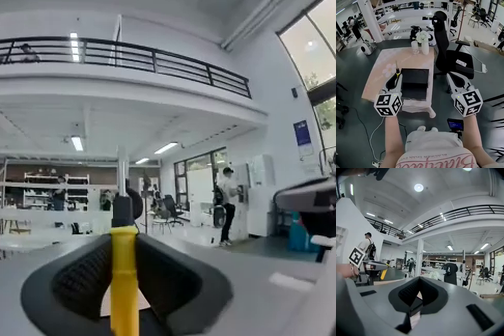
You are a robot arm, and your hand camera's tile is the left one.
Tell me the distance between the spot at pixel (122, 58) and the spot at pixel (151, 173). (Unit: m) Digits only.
5.8
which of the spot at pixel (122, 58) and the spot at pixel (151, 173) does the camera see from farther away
spot at pixel (151, 173)
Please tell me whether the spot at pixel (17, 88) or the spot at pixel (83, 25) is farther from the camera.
spot at pixel (83, 25)
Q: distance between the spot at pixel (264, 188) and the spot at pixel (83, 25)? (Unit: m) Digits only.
6.9
